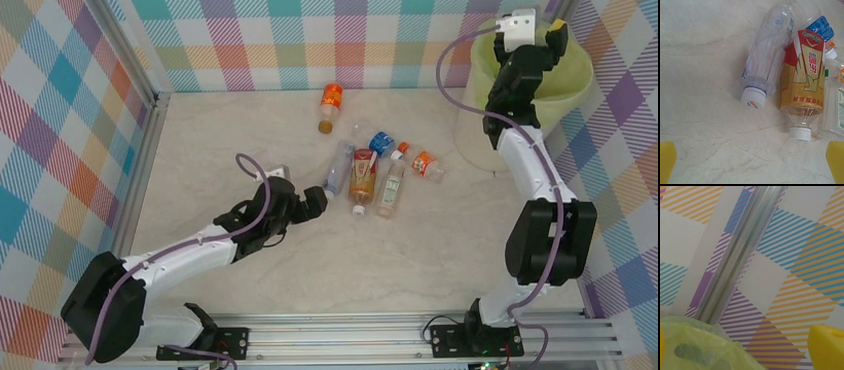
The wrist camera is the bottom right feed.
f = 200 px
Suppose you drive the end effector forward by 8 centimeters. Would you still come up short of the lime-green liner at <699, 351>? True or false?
True.
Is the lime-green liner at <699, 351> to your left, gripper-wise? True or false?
True.
